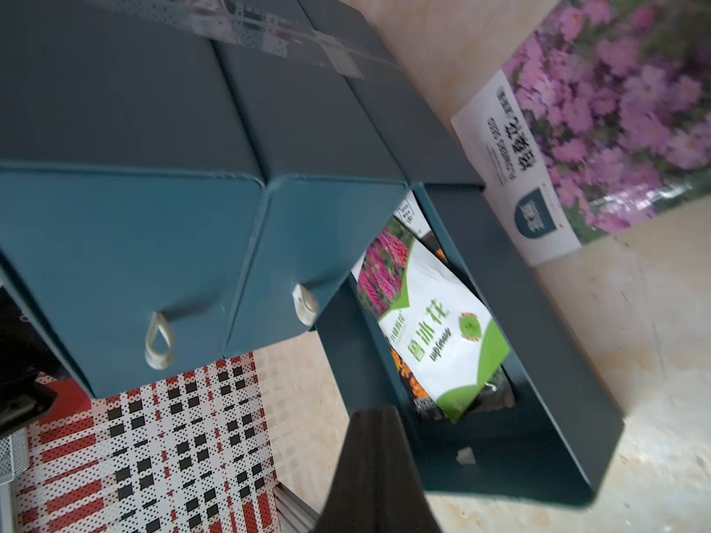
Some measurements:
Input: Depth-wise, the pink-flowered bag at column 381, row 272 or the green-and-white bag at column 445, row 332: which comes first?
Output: the green-and-white bag
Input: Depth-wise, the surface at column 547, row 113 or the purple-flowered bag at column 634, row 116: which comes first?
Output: the purple-flowered bag at column 634, row 116
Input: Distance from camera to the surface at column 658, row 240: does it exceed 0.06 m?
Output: yes
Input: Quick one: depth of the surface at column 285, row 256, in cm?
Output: 15.6 cm
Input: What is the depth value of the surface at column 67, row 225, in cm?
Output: 9.2 cm
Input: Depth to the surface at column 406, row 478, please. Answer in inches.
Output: 2.6 in
